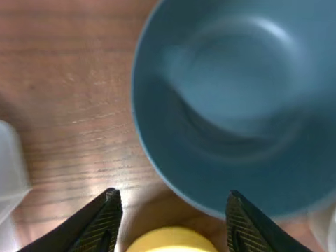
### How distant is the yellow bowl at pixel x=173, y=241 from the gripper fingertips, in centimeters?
10.7 cm

